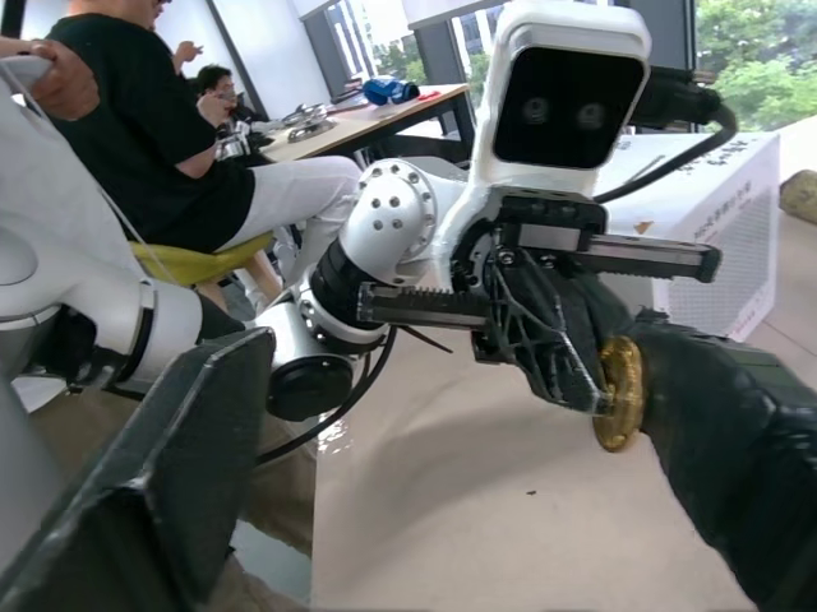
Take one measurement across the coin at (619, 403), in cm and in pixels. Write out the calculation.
True size ≈ 2.2 cm
Edges: (614, 452), (627, 337)
Apparent size = sqrt((627 - 614)^2 + (452 - 337)^2) = 116 px
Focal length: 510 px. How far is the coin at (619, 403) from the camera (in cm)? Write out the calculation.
Distance = focal length * true size / apparent size = 510 * 2.2 / 116 = 9.7 cm
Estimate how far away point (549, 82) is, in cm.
15.1
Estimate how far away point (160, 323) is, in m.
0.29
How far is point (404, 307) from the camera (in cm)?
17.8
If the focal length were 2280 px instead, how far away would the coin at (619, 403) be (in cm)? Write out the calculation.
Distance = focal length * true size / apparent size = 2280 * 2.2 / 116 = 43.2 cm
